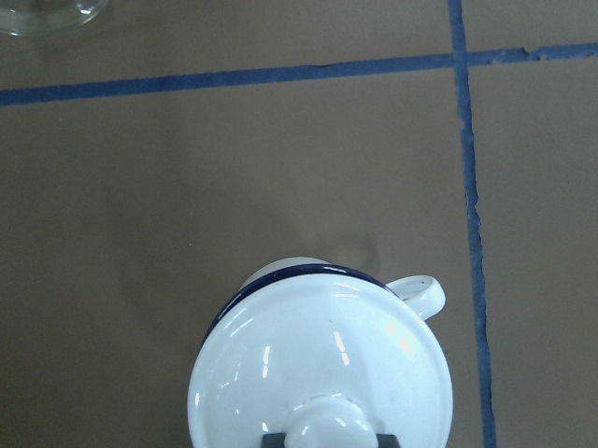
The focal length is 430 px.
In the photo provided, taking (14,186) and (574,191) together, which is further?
(574,191)

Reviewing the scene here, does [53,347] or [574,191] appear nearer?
[53,347]

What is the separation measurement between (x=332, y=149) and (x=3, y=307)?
24.2 centimetres

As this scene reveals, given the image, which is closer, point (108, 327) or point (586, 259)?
point (108, 327)

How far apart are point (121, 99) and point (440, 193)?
225 millimetres

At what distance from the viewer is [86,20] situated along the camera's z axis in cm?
28.1

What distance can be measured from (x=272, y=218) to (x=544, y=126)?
8.01 inches

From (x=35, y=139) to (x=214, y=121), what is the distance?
0.12 meters

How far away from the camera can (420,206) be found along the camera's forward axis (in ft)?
0.99

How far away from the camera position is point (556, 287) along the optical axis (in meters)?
0.31

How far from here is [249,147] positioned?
293mm

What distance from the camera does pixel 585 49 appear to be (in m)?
0.31

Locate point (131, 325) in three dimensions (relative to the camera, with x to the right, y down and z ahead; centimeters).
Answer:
(-11.2, 6.7, 29.1)

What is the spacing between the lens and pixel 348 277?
16.4 cm

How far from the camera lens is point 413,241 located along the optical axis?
30.4cm

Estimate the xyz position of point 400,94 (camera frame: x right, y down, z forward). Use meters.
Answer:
(0.070, -0.090, 0.299)

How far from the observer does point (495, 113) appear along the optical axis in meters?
0.30

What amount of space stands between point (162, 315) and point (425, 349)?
19.0 centimetres

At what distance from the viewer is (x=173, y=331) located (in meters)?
0.29

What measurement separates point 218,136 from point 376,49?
12.3 cm

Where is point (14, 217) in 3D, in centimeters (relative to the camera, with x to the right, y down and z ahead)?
(-18.6, -0.5, 28.3)
